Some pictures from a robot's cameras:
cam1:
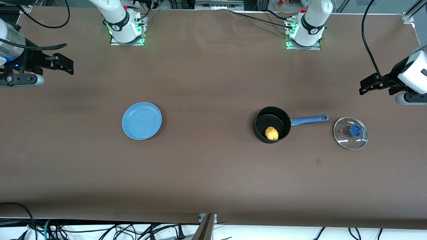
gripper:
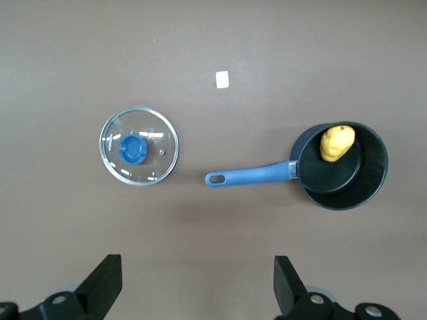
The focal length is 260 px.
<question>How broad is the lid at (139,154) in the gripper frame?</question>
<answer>Around 6.8 in, I'd say.</answer>
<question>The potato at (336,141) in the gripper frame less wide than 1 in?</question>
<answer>No</answer>
